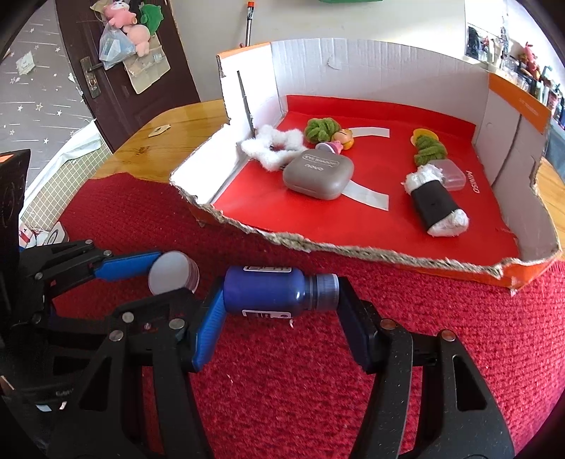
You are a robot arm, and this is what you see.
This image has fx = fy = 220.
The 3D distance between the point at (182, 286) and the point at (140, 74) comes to 54.0 inches.
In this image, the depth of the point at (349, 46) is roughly 6.9 inches.
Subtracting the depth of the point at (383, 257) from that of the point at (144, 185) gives 6.1 inches.
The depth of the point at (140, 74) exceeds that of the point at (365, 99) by 23.8 inches.
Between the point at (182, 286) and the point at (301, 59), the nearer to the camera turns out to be the point at (182, 286).
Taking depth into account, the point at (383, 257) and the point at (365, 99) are 8.9 inches apart.
